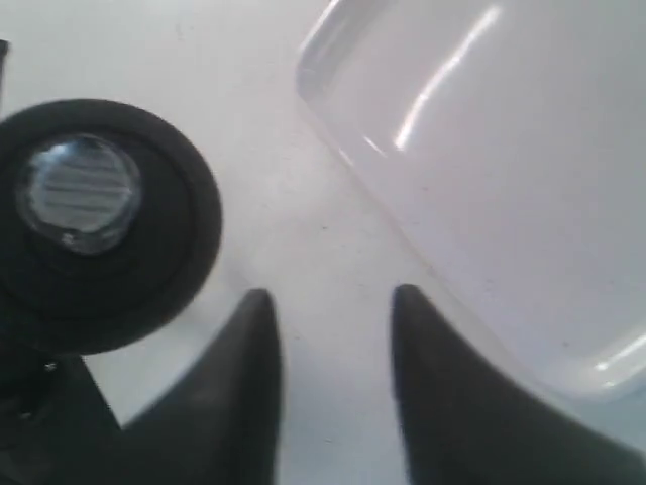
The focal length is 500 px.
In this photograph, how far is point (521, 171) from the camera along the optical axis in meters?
0.26

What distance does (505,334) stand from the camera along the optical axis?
0.26 m

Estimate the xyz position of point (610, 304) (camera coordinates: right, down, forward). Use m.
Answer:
(0.132, 0.038, 0.231)

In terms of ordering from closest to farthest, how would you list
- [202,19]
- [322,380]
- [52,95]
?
[322,380], [202,19], [52,95]

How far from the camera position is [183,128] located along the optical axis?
403 mm

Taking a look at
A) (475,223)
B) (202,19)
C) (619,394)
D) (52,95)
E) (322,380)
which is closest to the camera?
(619,394)

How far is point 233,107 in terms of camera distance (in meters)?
0.37

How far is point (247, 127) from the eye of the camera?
0.36 metres

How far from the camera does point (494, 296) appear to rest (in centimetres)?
26.0

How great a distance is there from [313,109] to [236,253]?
0.12m

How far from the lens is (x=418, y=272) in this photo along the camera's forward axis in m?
0.28

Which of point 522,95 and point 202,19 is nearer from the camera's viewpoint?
point 522,95

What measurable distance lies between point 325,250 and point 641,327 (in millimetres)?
172

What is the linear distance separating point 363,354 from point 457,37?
191 millimetres

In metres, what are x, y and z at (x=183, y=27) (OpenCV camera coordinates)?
(-0.114, -0.158, 0.411)

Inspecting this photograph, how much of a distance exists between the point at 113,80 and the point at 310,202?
0.25 meters

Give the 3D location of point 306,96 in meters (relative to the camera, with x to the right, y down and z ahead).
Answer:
(-0.010, -0.084, 0.336)

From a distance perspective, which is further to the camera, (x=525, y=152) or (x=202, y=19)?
(x=202, y=19)

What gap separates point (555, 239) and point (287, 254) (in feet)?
0.55

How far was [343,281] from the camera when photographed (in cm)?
31.1

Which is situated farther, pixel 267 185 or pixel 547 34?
pixel 267 185

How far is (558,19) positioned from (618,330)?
15.3 cm

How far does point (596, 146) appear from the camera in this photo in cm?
23.8
